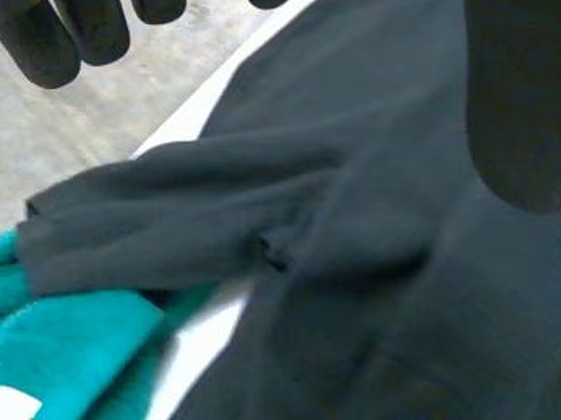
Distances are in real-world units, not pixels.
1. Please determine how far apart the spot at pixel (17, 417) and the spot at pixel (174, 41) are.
The distance is about 52.4 centimeters.
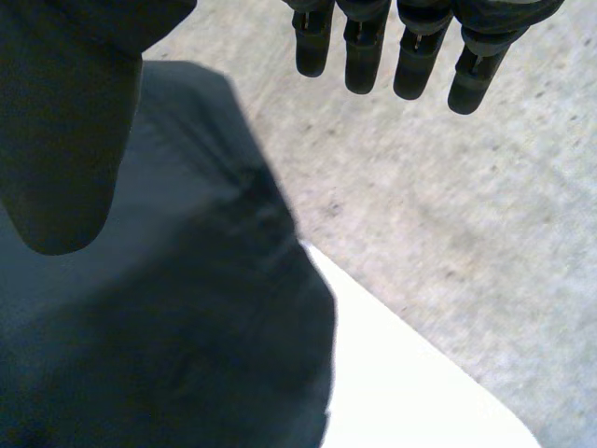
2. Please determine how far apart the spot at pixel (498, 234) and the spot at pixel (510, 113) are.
The distance is about 16.8 centimeters.
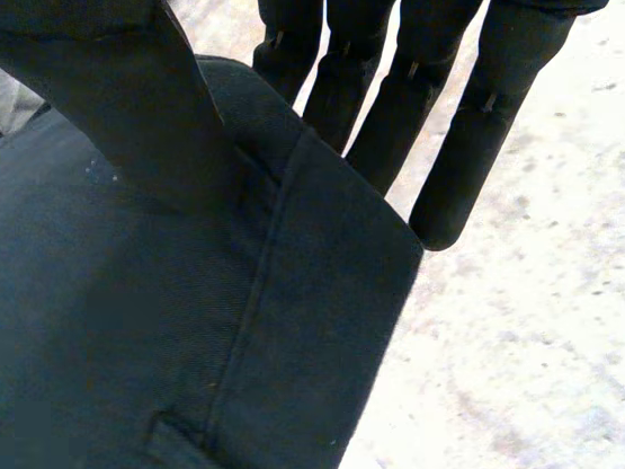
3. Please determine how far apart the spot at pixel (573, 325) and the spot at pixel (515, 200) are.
The distance is about 17.0 centimeters.
